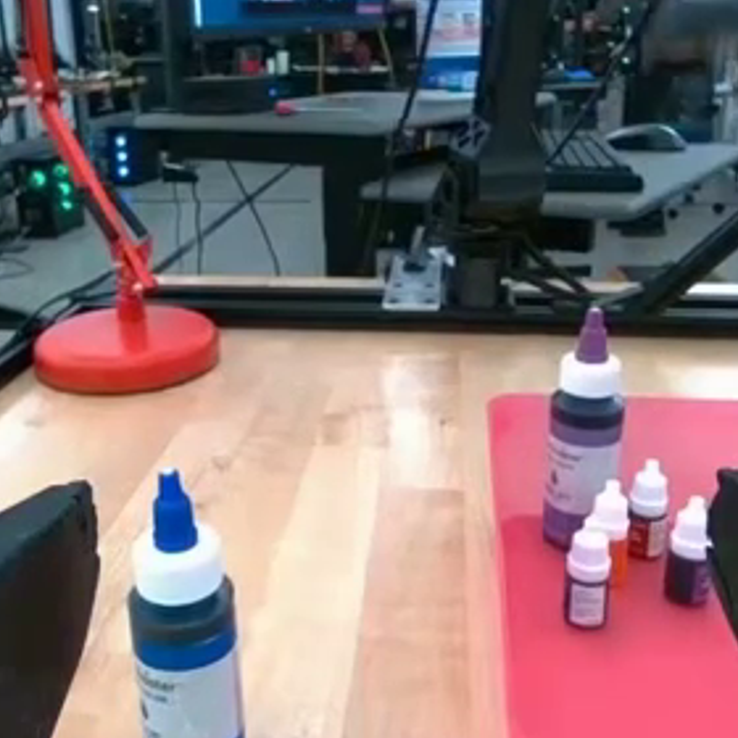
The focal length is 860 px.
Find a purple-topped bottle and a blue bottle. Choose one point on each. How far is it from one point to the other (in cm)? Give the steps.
Purple-topped bottle: at (583, 446), depth ≈ 41.0 cm
Blue bottle: at (185, 591), depth ≈ 26.5 cm
Gap in the image plane ≈ 17.1 cm
Depth gap = 41.0 − 26.5 = 14.5 cm
Straight-line distance = √(gap in the image plane² + depth gap²) = √(17.1² + 14.5²) = 22.4 cm
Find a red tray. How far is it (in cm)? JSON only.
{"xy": [647, 734], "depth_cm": 32.0}
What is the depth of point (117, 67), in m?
4.172
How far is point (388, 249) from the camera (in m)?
1.127
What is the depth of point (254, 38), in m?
1.343
